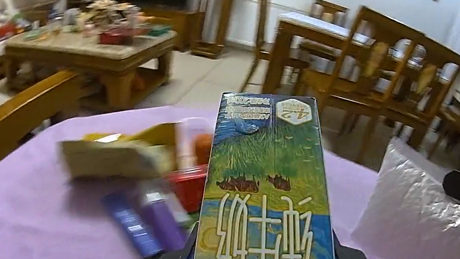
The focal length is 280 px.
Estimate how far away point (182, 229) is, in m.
0.226
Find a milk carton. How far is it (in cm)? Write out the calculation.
Location: (264, 233)
Opposite edges: (198, 232), (331, 232)
Size in pixels = 331 - 198 = 133 px
Actual size ~ 4.1 cm
Depth = focal length * actual size / size in pixels = 280 * 4.1 / 133 = 8.6 cm
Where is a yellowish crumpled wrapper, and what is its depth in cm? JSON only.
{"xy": [113, 157], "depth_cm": 25.1}
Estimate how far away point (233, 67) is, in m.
2.857
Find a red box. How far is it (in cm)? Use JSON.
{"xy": [191, 186], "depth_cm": 24.1}
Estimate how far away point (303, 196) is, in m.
0.088
